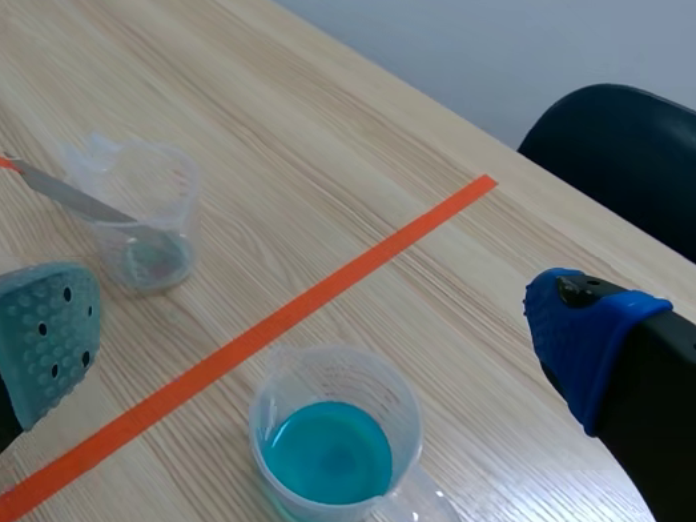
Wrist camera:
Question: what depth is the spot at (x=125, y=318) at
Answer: ~40.9 cm.

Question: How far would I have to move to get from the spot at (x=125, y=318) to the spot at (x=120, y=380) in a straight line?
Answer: ~5.4 cm.

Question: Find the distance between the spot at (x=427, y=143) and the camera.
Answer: ~59.6 cm.

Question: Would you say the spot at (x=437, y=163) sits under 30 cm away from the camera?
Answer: No.

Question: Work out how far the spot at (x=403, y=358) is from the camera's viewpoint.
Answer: ~40.9 cm.

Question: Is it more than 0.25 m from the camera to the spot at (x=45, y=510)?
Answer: Yes.

